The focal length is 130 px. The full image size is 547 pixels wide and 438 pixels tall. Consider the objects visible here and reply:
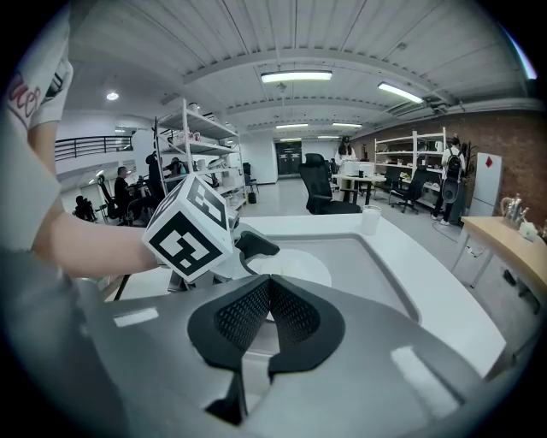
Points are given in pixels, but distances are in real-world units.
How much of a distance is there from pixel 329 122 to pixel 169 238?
5.808m

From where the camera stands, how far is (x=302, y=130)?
4509 mm

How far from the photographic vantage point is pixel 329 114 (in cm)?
347.7

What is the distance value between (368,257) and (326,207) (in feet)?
4.111

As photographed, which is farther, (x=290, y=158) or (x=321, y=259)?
(x=290, y=158)

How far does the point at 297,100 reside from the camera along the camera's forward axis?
2677mm

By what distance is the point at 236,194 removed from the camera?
2838 millimetres

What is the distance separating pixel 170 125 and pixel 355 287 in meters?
2.359

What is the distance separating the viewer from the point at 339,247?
0.263 m

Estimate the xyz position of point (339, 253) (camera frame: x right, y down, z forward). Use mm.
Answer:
(137, 77, 245)

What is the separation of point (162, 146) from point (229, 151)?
4.580 metres

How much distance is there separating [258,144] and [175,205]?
550.6cm

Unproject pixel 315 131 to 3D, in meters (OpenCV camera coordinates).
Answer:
(1.680, -3.419, 4.476)

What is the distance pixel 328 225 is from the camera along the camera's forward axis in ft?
1.300

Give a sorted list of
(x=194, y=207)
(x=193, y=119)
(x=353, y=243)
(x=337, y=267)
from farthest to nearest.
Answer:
(x=193, y=119) → (x=353, y=243) → (x=337, y=267) → (x=194, y=207)

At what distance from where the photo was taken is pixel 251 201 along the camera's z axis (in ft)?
11.510

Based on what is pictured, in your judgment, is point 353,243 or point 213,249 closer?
point 213,249

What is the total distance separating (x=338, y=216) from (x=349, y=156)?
2.551 m

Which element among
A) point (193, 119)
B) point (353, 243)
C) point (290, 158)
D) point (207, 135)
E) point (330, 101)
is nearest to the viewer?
point (353, 243)

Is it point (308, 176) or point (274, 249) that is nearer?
point (274, 249)

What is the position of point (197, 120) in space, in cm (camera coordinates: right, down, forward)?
(-106.2, -133.7, 138.1)

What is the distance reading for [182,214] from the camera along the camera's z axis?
3.64 inches

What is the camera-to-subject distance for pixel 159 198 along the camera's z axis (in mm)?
1435
